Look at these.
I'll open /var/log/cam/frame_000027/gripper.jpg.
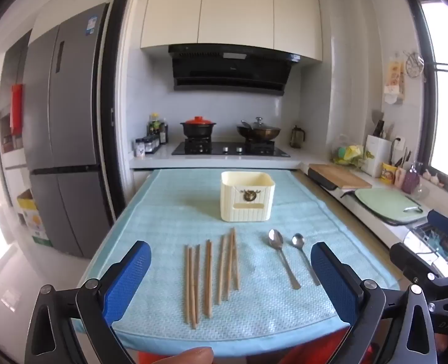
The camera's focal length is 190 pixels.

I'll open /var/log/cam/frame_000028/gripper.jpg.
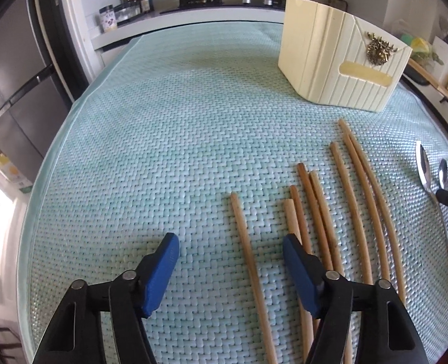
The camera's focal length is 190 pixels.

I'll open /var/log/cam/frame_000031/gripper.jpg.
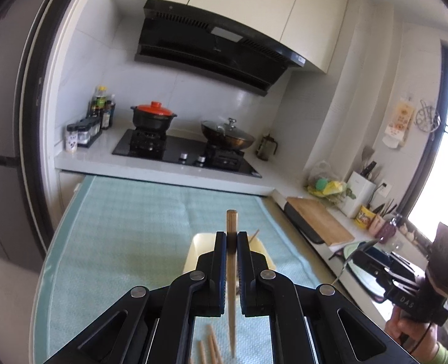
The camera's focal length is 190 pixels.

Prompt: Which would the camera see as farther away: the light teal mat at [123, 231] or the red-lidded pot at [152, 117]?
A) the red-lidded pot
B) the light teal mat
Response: A

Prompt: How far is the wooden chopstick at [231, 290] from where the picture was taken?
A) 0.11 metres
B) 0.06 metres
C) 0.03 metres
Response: A

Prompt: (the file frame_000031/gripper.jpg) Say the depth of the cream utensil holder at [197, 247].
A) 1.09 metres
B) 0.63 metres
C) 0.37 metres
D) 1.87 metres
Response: C

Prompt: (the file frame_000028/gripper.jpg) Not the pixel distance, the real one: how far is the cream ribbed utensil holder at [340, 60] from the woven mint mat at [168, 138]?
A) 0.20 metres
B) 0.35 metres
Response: A

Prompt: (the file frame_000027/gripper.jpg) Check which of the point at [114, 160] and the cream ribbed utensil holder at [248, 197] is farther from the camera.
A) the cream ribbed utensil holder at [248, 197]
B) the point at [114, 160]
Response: B

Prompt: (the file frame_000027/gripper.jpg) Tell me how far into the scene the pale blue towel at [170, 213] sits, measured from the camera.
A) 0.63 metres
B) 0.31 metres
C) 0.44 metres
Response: A

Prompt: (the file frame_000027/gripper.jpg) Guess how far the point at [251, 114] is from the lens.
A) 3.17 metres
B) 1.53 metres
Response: B

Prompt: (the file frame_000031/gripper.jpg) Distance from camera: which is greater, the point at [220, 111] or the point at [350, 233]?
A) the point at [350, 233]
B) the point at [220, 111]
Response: B

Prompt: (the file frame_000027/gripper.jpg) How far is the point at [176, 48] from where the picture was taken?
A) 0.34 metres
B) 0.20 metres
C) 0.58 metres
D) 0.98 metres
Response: D

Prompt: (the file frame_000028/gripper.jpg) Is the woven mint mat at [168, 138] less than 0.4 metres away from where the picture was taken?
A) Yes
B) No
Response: A

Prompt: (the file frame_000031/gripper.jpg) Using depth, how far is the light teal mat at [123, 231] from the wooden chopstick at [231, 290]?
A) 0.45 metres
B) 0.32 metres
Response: A

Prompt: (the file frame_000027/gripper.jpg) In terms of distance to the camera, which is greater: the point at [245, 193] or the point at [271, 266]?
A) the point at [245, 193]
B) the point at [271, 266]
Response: A

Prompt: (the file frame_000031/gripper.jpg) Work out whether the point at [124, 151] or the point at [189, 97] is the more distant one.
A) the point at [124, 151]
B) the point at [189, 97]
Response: B

